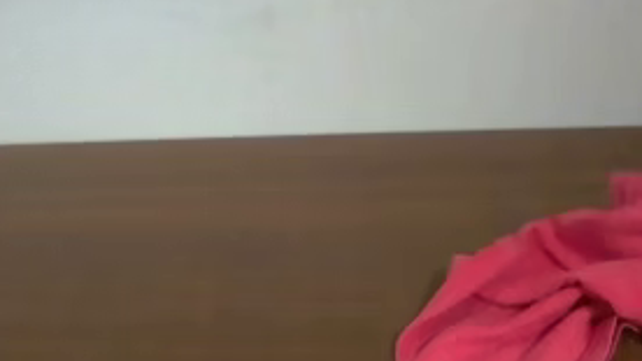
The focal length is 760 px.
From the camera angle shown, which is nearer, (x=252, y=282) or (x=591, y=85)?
(x=252, y=282)

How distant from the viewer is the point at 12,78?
625 mm

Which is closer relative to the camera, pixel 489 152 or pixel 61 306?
pixel 61 306

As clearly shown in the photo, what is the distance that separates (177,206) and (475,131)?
0.817 ft

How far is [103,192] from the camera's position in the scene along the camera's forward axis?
559 mm

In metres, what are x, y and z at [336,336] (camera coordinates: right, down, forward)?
(0.008, 0.081, 0.390)

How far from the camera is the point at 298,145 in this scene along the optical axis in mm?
614

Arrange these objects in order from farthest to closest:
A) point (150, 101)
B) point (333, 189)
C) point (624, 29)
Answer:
point (150, 101), point (624, 29), point (333, 189)

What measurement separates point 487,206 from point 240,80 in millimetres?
229

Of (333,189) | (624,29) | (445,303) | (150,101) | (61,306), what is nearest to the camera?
(445,303)

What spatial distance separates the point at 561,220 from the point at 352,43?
23.7cm

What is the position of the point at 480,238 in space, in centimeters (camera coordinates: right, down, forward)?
(9.8, 3.6, 46.9)

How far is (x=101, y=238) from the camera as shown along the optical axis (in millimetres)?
494

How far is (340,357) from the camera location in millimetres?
376

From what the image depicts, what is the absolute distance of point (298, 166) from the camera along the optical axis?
57.8 cm

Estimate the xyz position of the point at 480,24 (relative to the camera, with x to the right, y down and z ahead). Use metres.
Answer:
(0.121, -0.118, 0.585)

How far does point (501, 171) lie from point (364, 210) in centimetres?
11.2

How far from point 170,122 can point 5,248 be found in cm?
19.1

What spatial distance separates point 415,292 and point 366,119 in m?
0.23

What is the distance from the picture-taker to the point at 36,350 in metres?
0.39

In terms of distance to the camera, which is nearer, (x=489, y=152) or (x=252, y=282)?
(x=252, y=282)

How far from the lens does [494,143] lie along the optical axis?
1.961 feet

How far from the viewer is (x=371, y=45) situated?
1.961 feet
